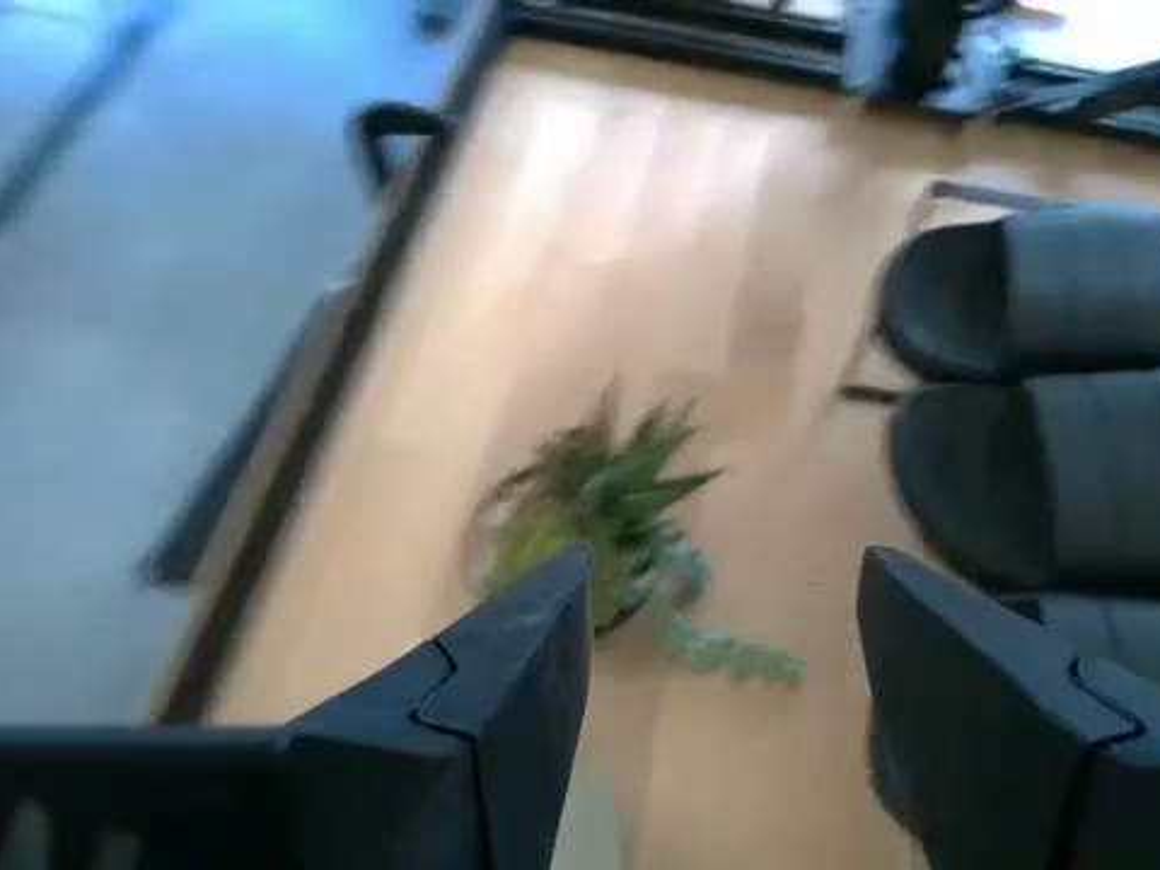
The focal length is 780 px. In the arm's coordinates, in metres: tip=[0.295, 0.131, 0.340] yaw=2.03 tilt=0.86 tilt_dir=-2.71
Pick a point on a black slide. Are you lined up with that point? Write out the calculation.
Black slide: pixel (1091, 484)
Going straight down, the gripper lands at: (661, 803)
Offset right in the image ~ 0.150 m
Offset up in the image ~ 0.090 m
Image right, in the arm's axes = (cos(yaw), sin(yaw)) = (cos(2.03), sin(2.03)) = (-0.443, 0.896)
Image up, in the arm's axes = (-sin(yaw), cos(yaw)) = (-0.896, -0.443)
Move = offset right * image right + offset up * image up = 0.150 * (-0.443, 0.896) + 0.090 * (-0.896, -0.443) = (-0.147, 0.095) m
New position = tip + move = (0.295, 0.131) + (-0.147, 0.095) = (0.148, 0.226) m
Length of the move = sqrt((-0.147)**2 + 0.095**2) = 0.175 m
Lined up (within 0.02 m)? 0.175 >= 0.02, so no
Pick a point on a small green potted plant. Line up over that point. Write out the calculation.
Small green potted plant: pixel (595, 491)
Going straight down, the gripper lands at: (661, 803)
Offset right in the image ~ -0.036 m
Offset up in the image ~ 0.134 m
Image right, in the arm's axes = (cos(yaw), sin(yaw)) = (cos(2.03), sin(2.03)) = (-0.443, 0.896)
Image up, in the arm's axes = (-sin(yaw), cos(yaw)) = (-0.896, -0.443)
Move = offset right * image right + offset up * image up = -0.036 * (-0.443, 0.896) + 0.134 * (-0.896, -0.443) = (-0.104, -0.092) m
New position = tip + move = (0.295, 0.131) + (-0.104, -0.092) = (0.191, 0.039) m
Length of the move = sqrt((-0.104)**2 + (-0.092)**2) = 0.139 m
Lined up already (within 0.02 m)? 0.139 >= 0.02, so no
